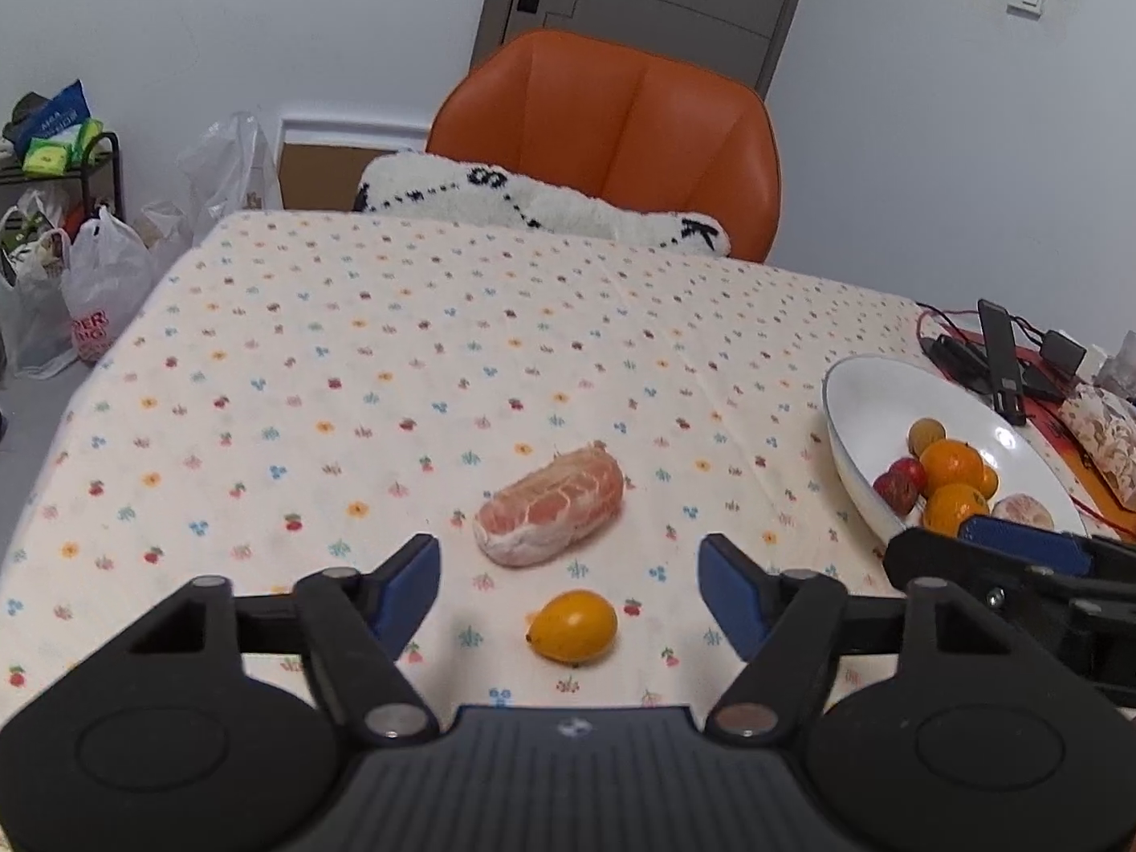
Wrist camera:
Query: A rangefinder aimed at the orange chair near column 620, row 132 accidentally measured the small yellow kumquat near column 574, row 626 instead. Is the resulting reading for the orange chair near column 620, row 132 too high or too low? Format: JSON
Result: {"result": "too low"}
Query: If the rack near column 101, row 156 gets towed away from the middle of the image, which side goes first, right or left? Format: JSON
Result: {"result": "left"}
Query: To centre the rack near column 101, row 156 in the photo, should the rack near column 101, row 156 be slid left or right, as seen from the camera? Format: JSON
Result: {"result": "right"}
